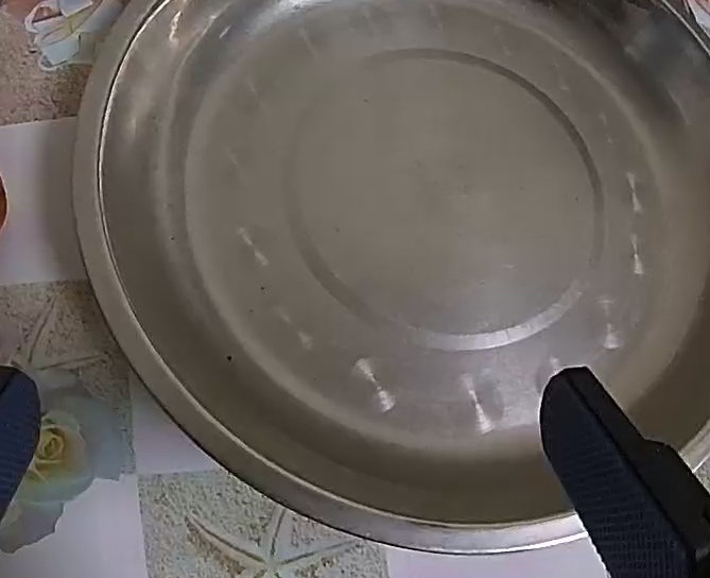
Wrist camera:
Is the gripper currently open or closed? The gripper is open.
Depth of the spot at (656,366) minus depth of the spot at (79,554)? by 3.7 cm
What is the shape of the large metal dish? The large metal dish is round.
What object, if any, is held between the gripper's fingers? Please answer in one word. Nothing
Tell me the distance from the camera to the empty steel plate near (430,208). 21.2 cm or so.
